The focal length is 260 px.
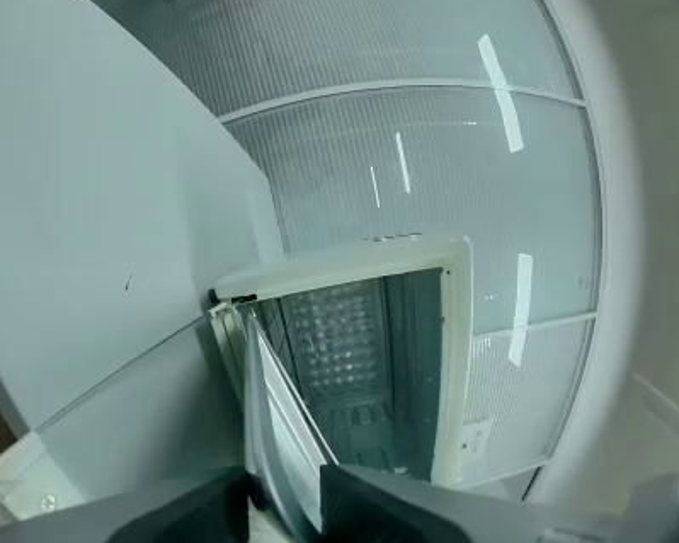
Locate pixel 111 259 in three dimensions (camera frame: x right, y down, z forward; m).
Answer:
(-0.141, -0.016, 0.125)

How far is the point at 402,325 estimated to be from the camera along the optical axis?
41.8 cm

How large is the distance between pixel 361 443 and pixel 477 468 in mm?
1486

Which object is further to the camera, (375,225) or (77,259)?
(375,225)

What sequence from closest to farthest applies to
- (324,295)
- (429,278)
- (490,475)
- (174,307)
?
(174,307), (429,278), (324,295), (490,475)

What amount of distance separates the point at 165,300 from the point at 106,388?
9.3cm

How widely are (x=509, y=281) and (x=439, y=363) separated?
1.060m

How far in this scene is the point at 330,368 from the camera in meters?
0.510

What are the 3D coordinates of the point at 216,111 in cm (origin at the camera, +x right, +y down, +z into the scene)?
(-45.1, -67.4, 92.8)

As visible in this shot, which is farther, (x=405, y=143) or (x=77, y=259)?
(x=405, y=143)

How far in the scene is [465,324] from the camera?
0.253 metres

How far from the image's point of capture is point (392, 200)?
1.028 metres

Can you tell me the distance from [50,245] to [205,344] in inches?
6.48

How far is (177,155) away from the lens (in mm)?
251

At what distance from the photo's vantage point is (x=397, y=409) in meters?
0.464

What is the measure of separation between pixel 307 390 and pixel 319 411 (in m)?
0.053

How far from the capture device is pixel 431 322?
0.297 m

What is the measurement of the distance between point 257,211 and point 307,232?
1.270 feet

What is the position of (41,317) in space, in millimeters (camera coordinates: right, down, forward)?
(-132, 12, 67)

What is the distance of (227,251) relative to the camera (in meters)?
0.353

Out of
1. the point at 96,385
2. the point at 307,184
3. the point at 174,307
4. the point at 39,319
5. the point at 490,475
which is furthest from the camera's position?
the point at 490,475

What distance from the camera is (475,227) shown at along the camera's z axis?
3.504ft

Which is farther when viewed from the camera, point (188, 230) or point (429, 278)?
point (429, 278)
